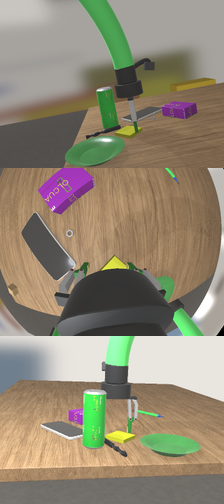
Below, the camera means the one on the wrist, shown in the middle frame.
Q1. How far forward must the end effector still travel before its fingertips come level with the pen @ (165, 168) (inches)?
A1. 0.4

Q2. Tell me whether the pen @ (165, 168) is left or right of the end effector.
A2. right

